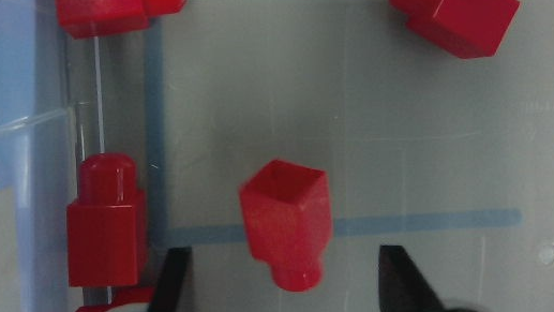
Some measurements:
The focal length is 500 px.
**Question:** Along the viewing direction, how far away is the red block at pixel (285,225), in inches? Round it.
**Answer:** about 9 inches

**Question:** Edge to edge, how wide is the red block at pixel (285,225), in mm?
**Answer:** about 44 millimeters

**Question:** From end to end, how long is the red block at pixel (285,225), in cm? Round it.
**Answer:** about 6 centimeters

